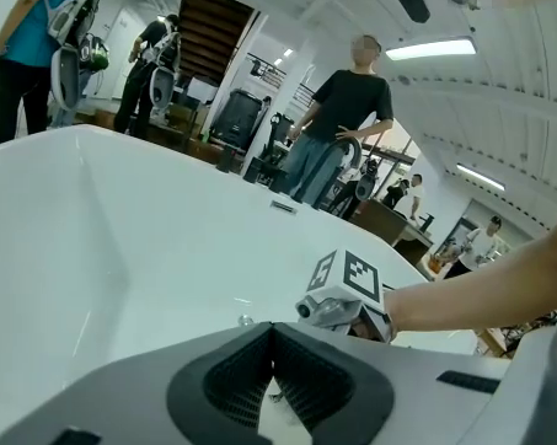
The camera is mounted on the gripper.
The camera sees pixel <197, 137> at a depth of 272.0 cm.
Pixel <128, 251> is at a depth of 50.8 cm.
A straight line from pixel <424, 300> to pixel <197, 137> would be 328.2 cm long.
Comparing pixel <424, 300> and pixel <192, 226>, the smaller distance from the camera belongs to pixel <424, 300>.
Judging by eye, pixel <171, 108> is 233.9 cm from the camera.
Taking depth into account, pixel <128, 251> and pixel <171, 108> are 280.5 cm apart.
The distance from the camera to pixel <106, 306> is 39.2 cm.
